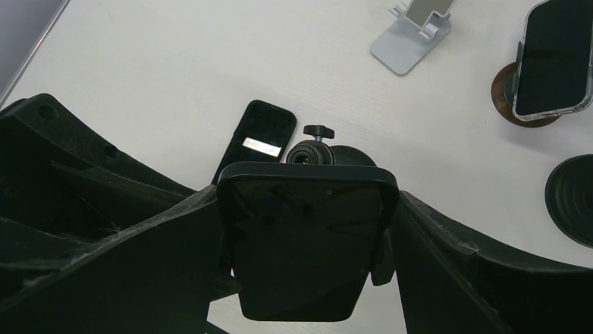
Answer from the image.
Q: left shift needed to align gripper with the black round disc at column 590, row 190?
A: Nope.
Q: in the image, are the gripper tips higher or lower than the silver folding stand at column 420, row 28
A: The gripper tips are lower in the image.
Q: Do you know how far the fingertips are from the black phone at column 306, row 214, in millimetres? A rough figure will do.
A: 19 mm, roughly.
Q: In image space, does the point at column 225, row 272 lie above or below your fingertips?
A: The point at column 225, row 272 appears below the fingertips in the photo.
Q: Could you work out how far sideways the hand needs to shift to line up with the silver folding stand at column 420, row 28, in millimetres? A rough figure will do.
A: 142 mm to the right to line up with the silver folding stand at column 420, row 28.
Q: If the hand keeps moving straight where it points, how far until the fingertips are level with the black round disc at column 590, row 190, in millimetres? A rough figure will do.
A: 132 mm.
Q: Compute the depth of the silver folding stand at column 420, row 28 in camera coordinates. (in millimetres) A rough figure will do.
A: About 423 mm from the camera.
